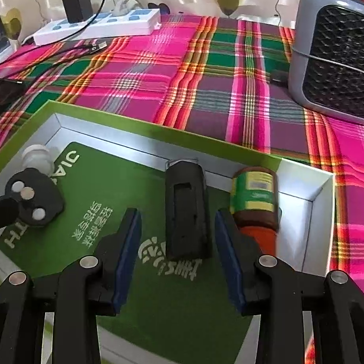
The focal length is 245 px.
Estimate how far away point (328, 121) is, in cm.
20.9
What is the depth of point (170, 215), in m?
0.142
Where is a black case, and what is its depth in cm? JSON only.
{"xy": [187, 210], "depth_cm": 14.0}
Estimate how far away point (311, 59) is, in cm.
17.8
